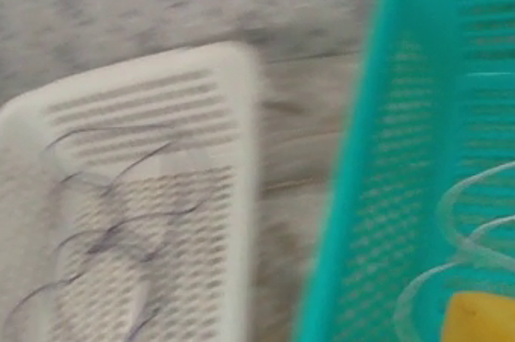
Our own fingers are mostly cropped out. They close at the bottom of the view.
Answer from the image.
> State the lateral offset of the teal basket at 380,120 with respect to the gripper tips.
Right: 11.3 cm
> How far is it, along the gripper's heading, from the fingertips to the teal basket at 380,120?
26.0 cm
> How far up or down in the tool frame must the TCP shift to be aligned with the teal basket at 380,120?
Down: 9.5 cm
